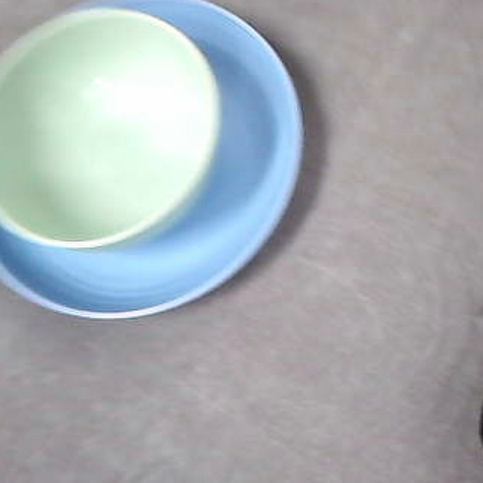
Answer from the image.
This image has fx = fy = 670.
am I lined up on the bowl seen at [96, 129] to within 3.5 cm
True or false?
false

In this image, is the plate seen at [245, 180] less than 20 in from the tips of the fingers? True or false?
true

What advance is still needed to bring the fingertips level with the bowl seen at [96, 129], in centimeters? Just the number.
30

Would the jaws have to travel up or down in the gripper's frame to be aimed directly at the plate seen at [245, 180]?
down

